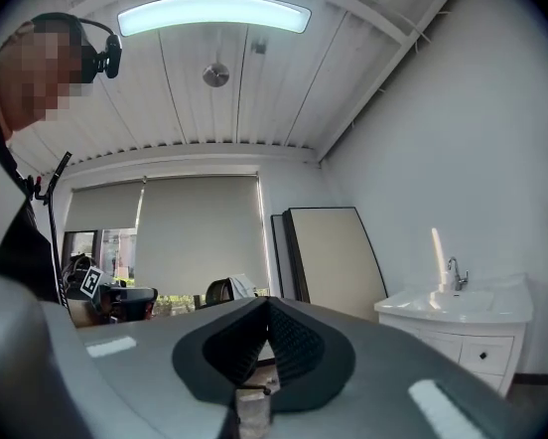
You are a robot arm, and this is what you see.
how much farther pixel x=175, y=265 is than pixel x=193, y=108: 27 cm
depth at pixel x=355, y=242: 159 cm
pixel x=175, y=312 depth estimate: 158 cm
